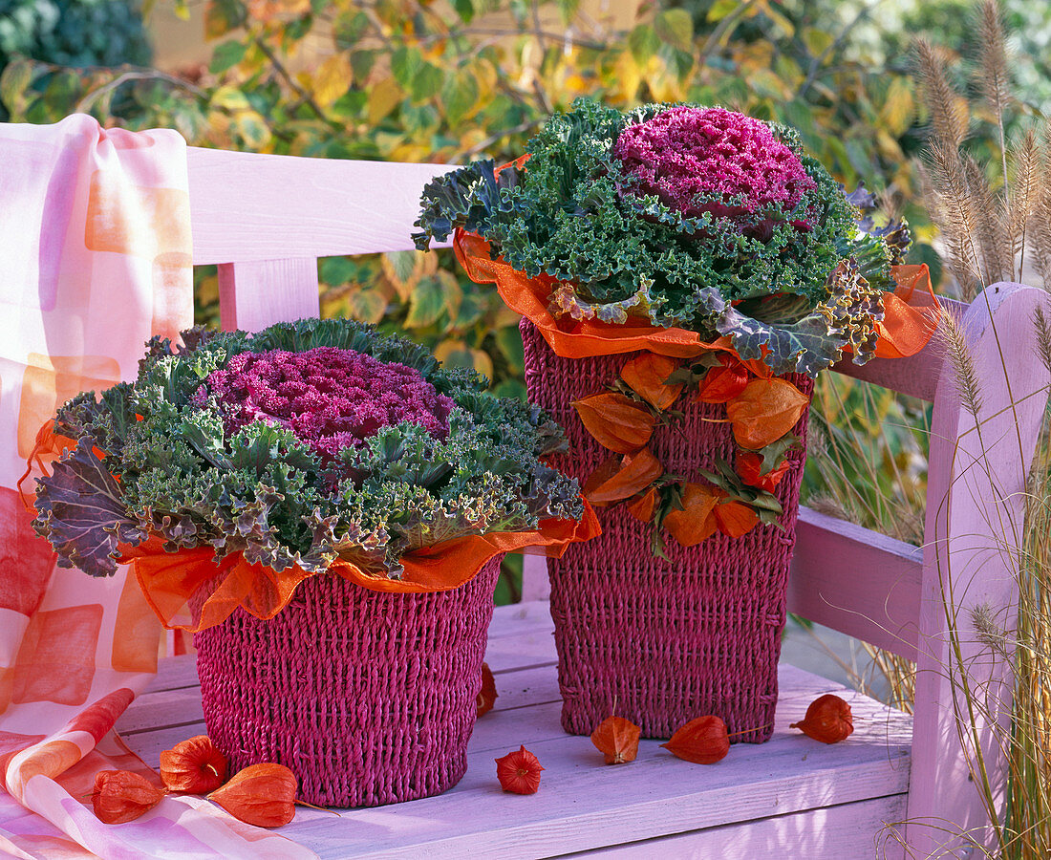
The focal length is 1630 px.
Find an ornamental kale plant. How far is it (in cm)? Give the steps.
Pixel: (298, 454)
Opposite edges: (54, 462), (559, 446)
Size in pixels = sqrt((559 - 54)^2 + (462 - 446)^2) = 505 px
Actual size ≈ 30.8 cm
Depth = focal length * actual size / size in pixels = 1630 * 30.8 / 505 = 99.4 cm
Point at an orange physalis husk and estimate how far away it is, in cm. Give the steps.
Pixel: (260, 795)
Opposite edges: (208, 797), (294, 794)
Size in pixels = sqrt((294 - 208)^2 + (797 - 794)^2) = 86 px
Actual size ≈ 5.4 cm
Depth = focal length * actual size / size in pixels = 1630 * 5.4 / 86 = 102.3 cm
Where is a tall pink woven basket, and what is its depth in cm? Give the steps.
Pixel: (653, 600)
Opposite edges: (602, 357), (735, 740)
Size in pixels = sqrt((735 - 602)^2 + (740 - 357)^2) = 405 px
Actual size ≈ 28.3 cm
Depth = focal length * actual size / size in pixels = 1630 * 28.3 / 405 = 113.9 cm
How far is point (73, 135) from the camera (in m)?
1.195
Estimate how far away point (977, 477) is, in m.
1.099
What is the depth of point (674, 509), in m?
1.107
